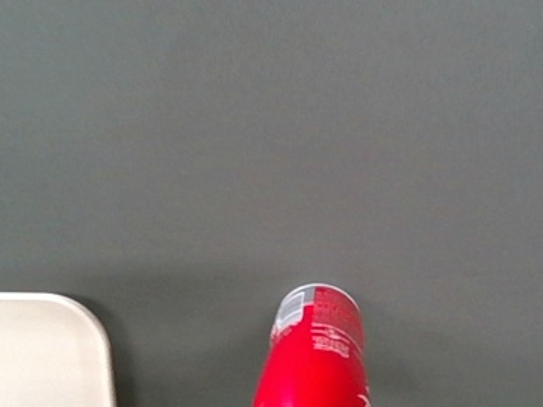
Camera distance of the spot at x=389, y=105? Answer in cm. Number only.
32.0
Camera distance of the spot at x=428, y=93? Answer in cm. Number only.
31.7
Camera distance of the spot at x=460, y=375? Answer in cm. Number only.
34.3
Camera distance of the spot at x=100, y=86? Answer in cm. Number only.
33.3
